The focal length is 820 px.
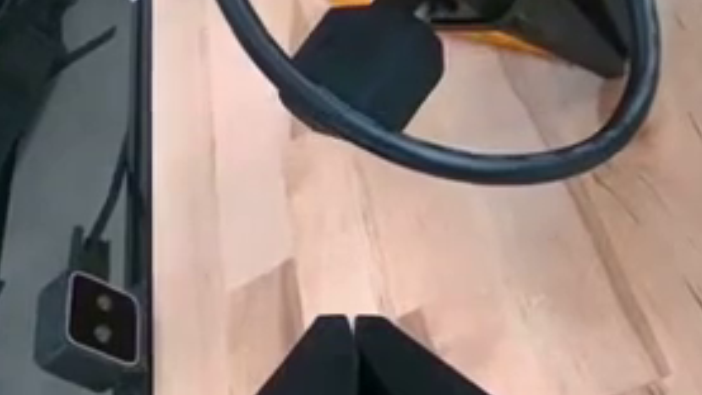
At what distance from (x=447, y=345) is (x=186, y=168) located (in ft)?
0.73

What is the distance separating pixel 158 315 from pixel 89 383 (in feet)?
0.18

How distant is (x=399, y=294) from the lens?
339mm

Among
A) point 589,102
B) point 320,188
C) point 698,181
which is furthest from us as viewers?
point 320,188

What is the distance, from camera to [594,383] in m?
0.28

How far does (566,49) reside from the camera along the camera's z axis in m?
0.24

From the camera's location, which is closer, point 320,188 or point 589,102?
point 589,102

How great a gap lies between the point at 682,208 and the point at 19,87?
2.80 metres

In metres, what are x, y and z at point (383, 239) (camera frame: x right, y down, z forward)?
(0.013, 0.018, 0.359)

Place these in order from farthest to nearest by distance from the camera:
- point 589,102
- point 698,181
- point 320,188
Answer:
point 320,188 → point 589,102 → point 698,181

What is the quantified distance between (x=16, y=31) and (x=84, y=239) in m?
0.42

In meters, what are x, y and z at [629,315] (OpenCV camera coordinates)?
(0.091, 0.039, 0.279)

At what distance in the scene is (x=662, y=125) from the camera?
1.002ft

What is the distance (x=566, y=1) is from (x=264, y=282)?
209 mm

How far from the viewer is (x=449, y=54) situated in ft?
1.28

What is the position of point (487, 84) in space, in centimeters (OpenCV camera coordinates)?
(5.9, -4.9, 36.8)

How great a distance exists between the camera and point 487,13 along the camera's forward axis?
0.23 m

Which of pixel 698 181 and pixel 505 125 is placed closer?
pixel 698 181

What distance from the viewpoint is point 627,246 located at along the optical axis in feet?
0.95

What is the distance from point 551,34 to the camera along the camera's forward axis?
23.6 centimetres

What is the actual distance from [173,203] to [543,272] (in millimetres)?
237

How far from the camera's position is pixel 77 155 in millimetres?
2497

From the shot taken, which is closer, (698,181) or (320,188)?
(698,181)
